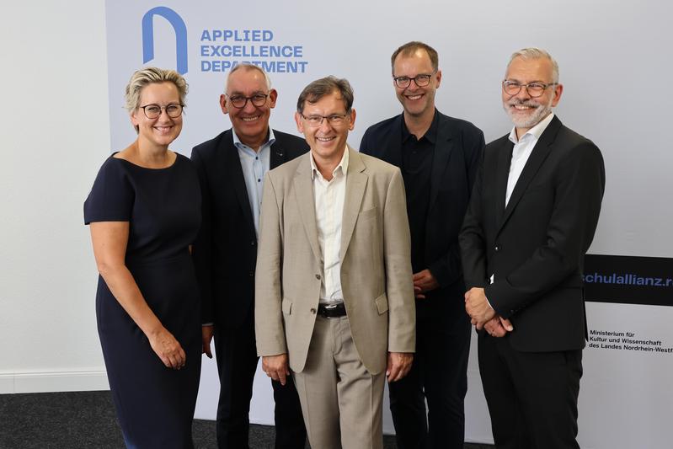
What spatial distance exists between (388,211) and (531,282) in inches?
22.7

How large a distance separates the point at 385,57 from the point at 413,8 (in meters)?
0.31

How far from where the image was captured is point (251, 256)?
274 centimetres

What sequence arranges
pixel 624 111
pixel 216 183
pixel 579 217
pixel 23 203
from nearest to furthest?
pixel 579 217, pixel 216 183, pixel 624 111, pixel 23 203

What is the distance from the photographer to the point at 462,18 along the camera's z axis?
134 inches

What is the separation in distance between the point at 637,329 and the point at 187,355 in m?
2.46

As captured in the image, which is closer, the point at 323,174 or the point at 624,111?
the point at 323,174

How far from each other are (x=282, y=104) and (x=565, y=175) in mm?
1986

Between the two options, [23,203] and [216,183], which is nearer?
[216,183]

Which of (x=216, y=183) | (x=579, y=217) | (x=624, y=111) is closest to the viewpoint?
(x=579, y=217)

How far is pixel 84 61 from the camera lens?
426 centimetres

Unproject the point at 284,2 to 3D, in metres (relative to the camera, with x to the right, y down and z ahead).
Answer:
(-0.31, -1.31, 3.61)

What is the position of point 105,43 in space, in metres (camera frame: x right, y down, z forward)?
(-1.61, -1.26, 4.27)

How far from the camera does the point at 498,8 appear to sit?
3.36m

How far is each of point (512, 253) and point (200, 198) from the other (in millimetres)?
1241

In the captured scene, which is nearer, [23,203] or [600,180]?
[600,180]

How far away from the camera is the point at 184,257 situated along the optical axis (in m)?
2.39

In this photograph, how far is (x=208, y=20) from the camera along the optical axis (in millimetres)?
3705

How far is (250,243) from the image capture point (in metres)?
2.74

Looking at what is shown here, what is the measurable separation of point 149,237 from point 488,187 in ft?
4.34

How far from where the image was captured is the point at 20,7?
418cm

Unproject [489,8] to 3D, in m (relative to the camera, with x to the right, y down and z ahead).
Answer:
(0.85, -1.19, 3.38)

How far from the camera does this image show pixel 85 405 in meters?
4.18
